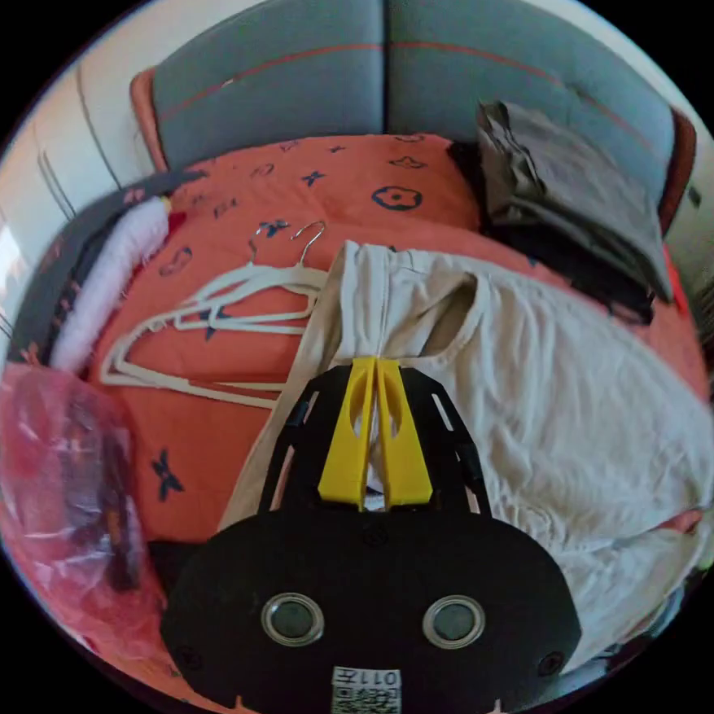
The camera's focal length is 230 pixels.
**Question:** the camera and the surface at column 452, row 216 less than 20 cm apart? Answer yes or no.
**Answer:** no

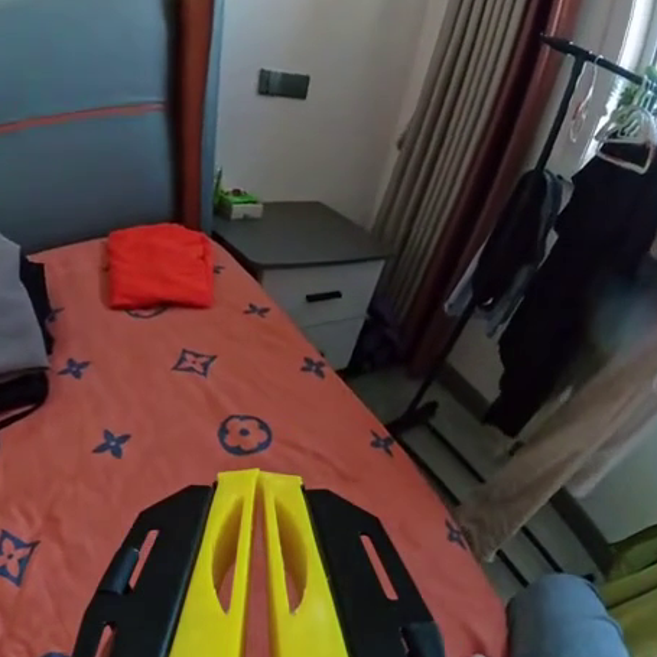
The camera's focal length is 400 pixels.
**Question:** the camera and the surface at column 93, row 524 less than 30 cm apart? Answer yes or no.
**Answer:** no

